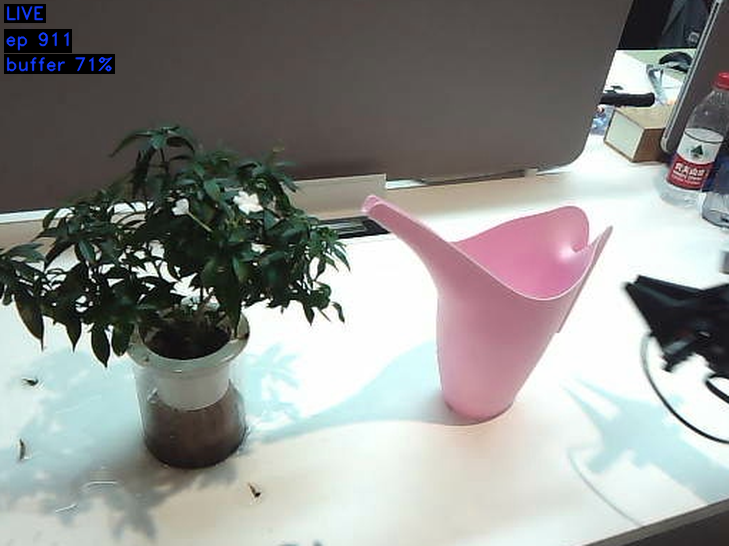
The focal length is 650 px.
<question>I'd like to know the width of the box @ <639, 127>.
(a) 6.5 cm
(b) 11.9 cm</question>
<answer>b</answer>
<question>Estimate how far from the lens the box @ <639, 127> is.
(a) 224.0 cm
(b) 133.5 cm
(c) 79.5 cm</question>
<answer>b</answer>
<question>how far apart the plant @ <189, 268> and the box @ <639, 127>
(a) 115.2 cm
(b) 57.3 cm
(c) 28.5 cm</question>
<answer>a</answer>
